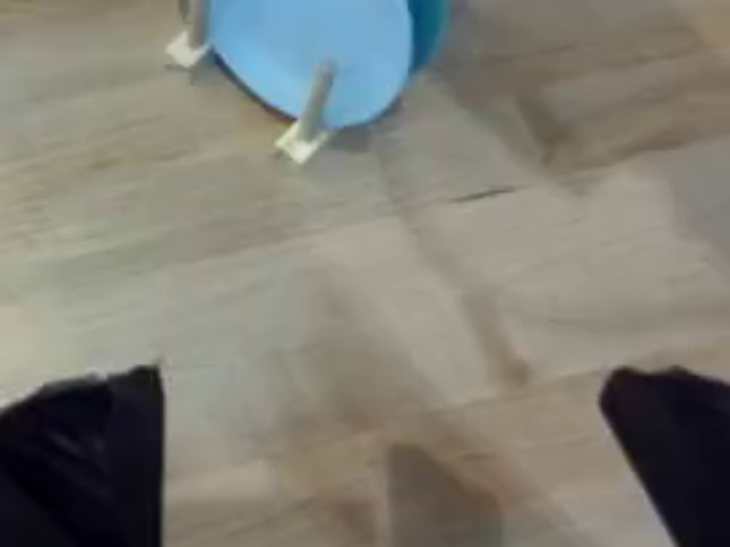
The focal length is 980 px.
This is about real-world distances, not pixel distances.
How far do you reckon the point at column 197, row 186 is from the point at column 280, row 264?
I'd say 5.2 cm.
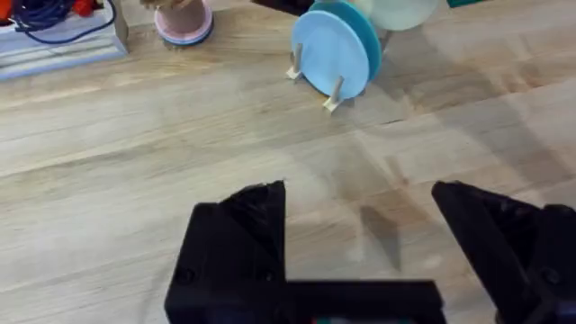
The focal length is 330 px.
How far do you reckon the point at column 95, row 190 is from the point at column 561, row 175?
I'd say 60.6 cm.
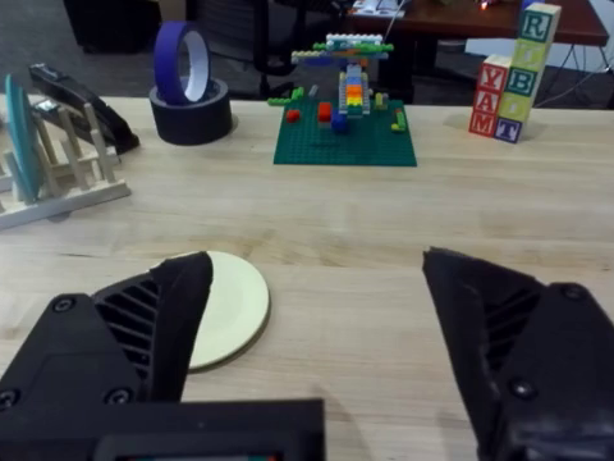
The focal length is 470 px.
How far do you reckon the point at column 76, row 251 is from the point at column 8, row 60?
I'd say 336.3 cm.
